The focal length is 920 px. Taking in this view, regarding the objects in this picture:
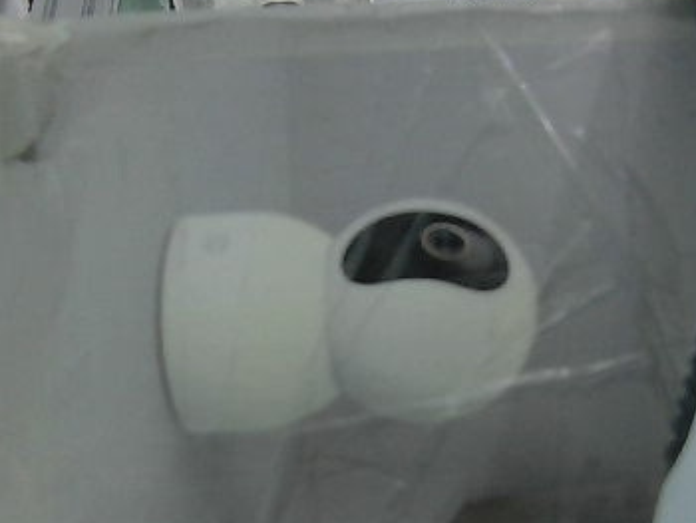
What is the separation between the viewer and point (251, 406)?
0.095 m

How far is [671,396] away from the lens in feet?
0.319

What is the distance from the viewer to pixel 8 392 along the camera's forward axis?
0.098 meters

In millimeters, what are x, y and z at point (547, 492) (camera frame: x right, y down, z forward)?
(21, 24, 95)

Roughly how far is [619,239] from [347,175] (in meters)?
0.031

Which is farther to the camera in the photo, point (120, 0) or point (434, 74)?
point (120, 0)

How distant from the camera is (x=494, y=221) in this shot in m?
0.102

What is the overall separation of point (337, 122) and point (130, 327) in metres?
0.033

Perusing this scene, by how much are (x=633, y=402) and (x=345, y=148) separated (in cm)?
4.2

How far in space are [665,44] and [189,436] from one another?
2.76 inches

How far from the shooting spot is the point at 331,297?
0.325ft

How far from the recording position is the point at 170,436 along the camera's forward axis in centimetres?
9.6

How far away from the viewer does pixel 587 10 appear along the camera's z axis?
0.362 ft

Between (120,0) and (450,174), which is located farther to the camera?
(120,0)

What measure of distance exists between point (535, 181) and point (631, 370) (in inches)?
0.93

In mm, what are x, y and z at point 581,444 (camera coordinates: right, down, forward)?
(25, 19, 96)

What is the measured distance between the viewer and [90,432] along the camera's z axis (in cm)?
9.7

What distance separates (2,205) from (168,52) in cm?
2.6

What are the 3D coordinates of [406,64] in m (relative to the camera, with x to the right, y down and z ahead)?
(0.007, -0.023, 0.109)

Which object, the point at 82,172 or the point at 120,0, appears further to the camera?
the point at 120,0

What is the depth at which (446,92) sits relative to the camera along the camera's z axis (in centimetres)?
10.8
